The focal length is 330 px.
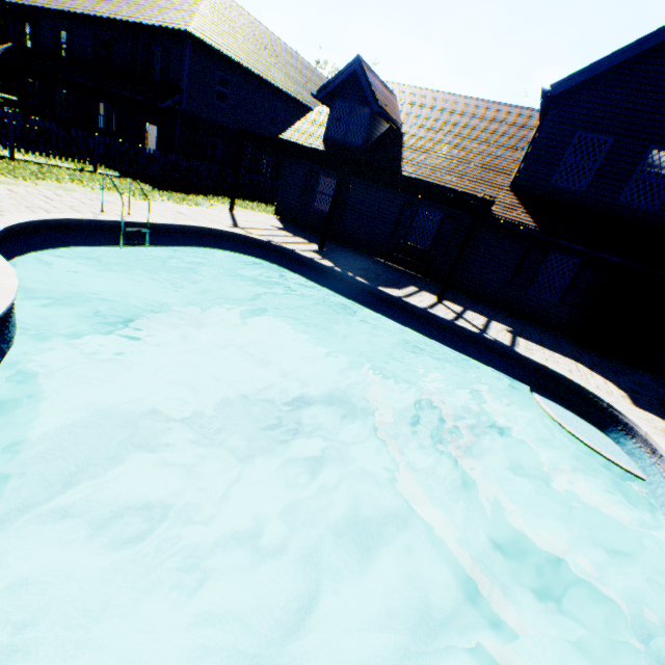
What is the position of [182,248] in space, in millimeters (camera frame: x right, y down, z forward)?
(-4636, -2582, 10266)

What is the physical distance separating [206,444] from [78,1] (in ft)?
107

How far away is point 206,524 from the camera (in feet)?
16.1

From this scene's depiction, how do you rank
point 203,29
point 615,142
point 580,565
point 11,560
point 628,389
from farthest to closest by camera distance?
1. point 203,29
2. point 615,142
3. point 628,389
4. point 580,565
5. point 11,560

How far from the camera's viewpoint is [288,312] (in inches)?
461

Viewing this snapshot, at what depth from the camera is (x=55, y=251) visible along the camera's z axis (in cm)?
743

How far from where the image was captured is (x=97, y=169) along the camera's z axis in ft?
45.4

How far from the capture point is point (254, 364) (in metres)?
9.02

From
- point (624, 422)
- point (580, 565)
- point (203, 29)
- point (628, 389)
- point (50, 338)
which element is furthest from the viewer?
point (203, 29)

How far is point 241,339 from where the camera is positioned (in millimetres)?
10016

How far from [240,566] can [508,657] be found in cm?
369

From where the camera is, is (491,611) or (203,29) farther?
(203,29)

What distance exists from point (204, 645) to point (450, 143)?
16834 millimetres

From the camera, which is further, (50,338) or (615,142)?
(615,142)

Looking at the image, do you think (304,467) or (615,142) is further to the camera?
(615,142)

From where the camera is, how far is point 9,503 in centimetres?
440

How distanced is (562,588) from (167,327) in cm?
998

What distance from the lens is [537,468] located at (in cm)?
651

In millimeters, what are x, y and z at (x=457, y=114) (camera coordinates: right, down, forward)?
(5784, -10056, 15359)

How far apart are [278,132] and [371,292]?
21255 millimetres

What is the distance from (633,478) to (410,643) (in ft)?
16.5

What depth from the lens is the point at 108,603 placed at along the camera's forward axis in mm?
3809

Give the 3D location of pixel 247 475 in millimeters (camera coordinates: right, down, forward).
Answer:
(-1492, 2518, 5859)
